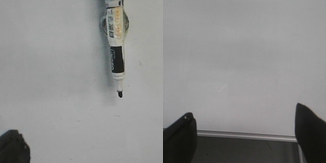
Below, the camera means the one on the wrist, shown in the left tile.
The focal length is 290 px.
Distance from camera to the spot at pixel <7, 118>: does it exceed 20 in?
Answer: no
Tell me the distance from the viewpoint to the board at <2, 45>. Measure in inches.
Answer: Looks like 12.3 in.
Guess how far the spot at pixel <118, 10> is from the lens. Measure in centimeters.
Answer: Close to 27.2 cm.
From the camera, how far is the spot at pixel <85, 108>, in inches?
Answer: 13.3 in or so.
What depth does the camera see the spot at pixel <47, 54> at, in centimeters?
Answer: Approximately 31.5 cm.
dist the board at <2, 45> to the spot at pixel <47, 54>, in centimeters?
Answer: My estimate is 4.6 cm.
